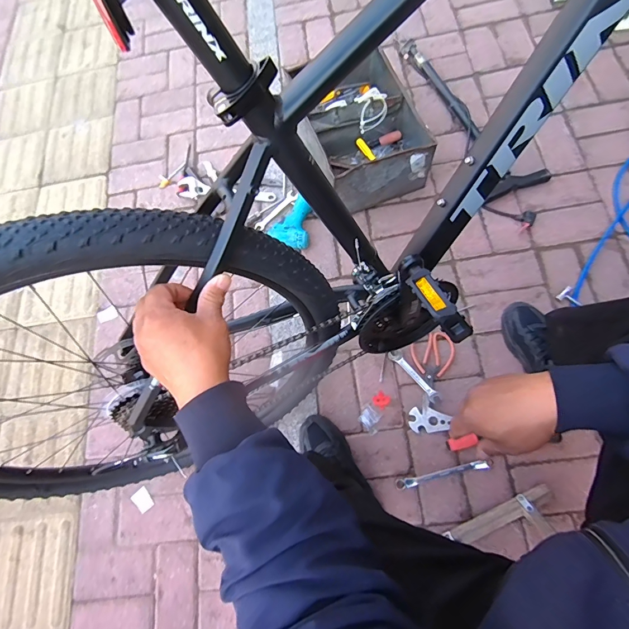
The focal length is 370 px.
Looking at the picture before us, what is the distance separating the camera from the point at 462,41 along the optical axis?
3.845 ft

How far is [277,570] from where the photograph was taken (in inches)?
11.29

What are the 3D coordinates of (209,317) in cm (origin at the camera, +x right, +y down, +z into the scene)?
(-10.5, 0.3, 37.5)

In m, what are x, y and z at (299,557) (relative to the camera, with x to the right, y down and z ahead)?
(-0.012, 0.189, 0.291)

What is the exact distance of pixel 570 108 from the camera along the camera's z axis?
3.506 ft

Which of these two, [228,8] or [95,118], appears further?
[228,8]

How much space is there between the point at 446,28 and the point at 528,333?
1.03m

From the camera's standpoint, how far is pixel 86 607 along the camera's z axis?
82.8cm

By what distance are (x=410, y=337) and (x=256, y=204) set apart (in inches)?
25.21

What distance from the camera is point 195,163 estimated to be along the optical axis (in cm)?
114.9

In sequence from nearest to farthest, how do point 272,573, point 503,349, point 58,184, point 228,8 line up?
point 272,573 → point 503,349 → point 58,184 → point 228,8

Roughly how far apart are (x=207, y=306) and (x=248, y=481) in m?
0.17

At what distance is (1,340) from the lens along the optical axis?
3.448 feet

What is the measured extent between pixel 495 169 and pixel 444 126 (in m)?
0.73

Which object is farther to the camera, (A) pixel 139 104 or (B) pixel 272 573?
(A) pixel 139 104

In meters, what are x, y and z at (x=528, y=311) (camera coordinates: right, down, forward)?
(0.487, -0.007, 0.852)

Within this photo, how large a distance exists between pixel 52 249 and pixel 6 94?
1476 millimetres

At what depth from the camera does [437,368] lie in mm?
893

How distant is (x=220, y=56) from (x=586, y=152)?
1115mm

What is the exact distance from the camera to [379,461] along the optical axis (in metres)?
0.85

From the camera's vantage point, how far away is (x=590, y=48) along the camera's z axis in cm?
39.7

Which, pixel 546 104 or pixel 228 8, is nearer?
pixel 546 104

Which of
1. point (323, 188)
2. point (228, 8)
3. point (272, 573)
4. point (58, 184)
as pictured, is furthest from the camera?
point (228, 8)
